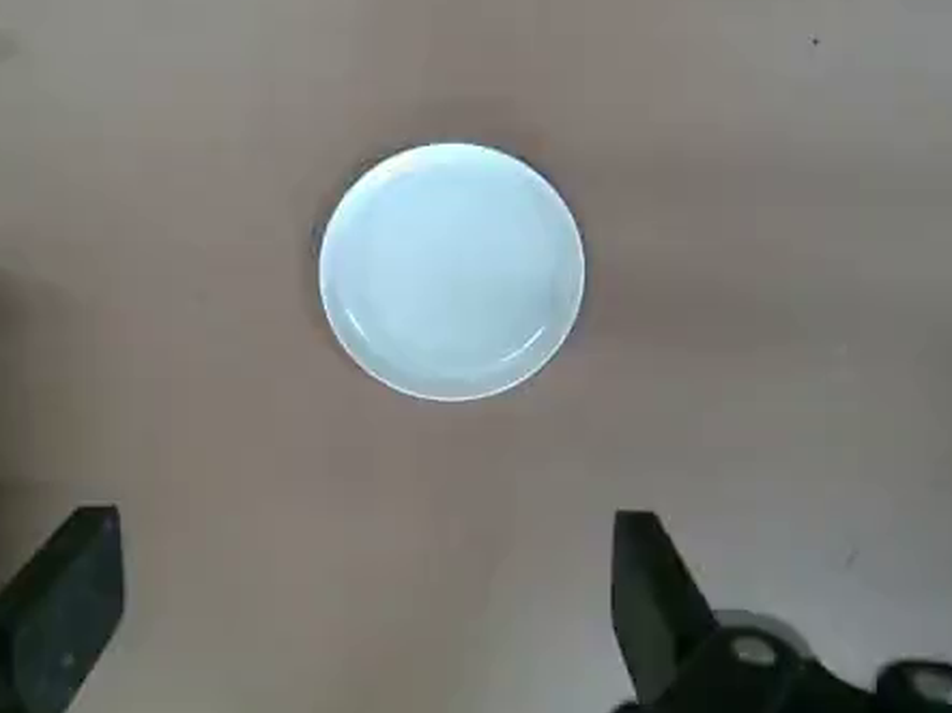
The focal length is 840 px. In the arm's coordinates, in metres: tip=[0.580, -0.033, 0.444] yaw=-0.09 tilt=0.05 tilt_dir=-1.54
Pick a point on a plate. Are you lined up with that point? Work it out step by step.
Plate: pixel (452, 250)
Going straight down, the gripper lands at: (410, 215)
Gap right in the picture ~ 0.029 m
Gap up in the picture ~ -0.025 m
Picture right, in the arm's axes = (cos(yaw), sin(yaw)) = (cos(-0.09), sin(-0.09)) = (0.996, -0.090)
Picture up, in the arm's axes = (-sin(yaw), cos(yaw)) = (0.090, 0.996)
Move = gap right * picture right + gap up * picture up = 0.029 * (0.996, -0.090) + (-0.025) * (0.090, 0.996) = (0.027, -0.028) m
Goal = tip + move = (0.580, -0.033) + (0.027, -0.028) = (0.607, -0.061) m
Length of the move = sqrt(0.027**2 + (-0.028)**2) = 0.039 m
Lined up (within 0.02 m)? 0.039 >= 0.02, so no
